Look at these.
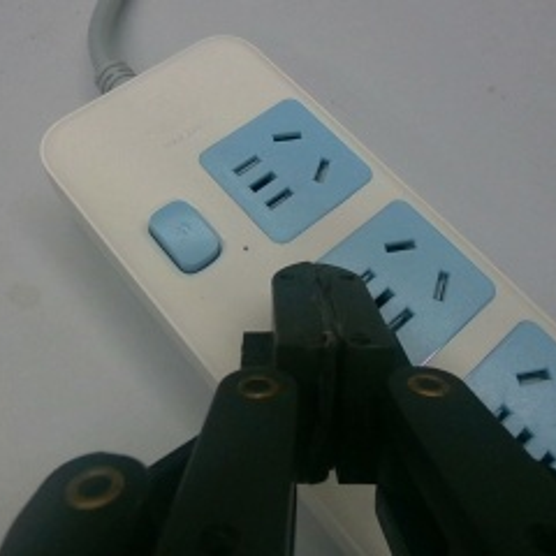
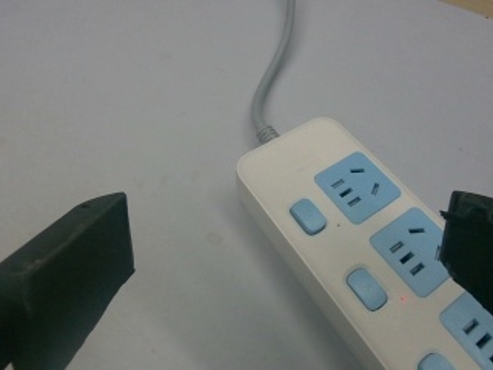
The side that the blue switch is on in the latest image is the right.
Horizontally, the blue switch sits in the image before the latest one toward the left.
